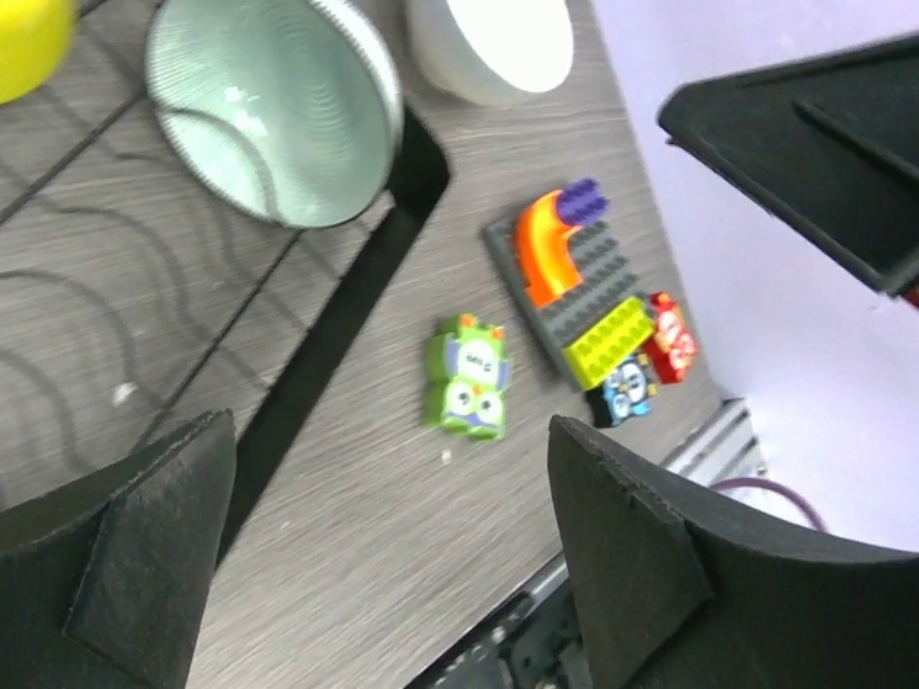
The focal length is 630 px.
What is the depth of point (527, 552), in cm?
40.2
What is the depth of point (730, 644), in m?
0.068
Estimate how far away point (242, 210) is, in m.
0.297
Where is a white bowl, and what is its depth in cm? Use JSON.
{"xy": [492, 44], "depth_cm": 36.5}
